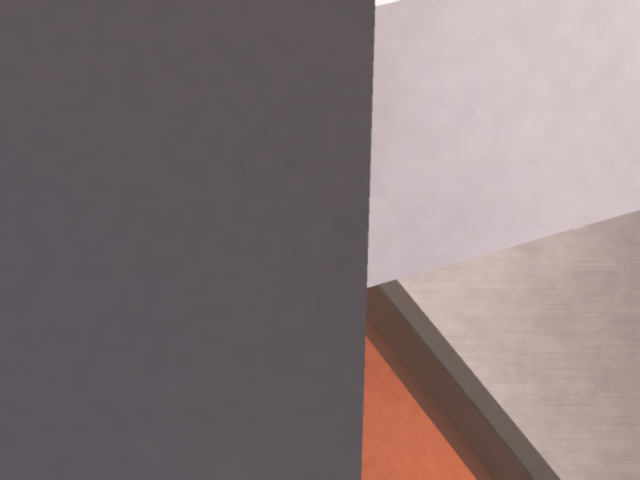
Operator: How far is it from the surface at (436, 81) over to the surface at (117, 408)?
Robot: 15.7 cm.
Operator: what is distance of the surface at (436, 81) to the camera
Robot: 69.8 cm.
Operator: Is the surface at (453, 252) nearer to the camera than the surface at (417, 407), or the other way round?
Robot: The surface at (453, 252).
Operator: Let me know the depth of the surface at (434, 472).
Robot: 100.5 cm.
Operator: Pick the nearer of the surface at (481, 456) and the surface at (280, 21).
Robot: The surface at (280, 21).
Operator: Where along the depth axis is the surface at (117, 408), counting from the camera?
Robot: 68.3 cm.
Operator: Could you tell me how far apart the surface at (434, 472) and the surface at (481, 456) really are?
Robot: 4.5 cm.
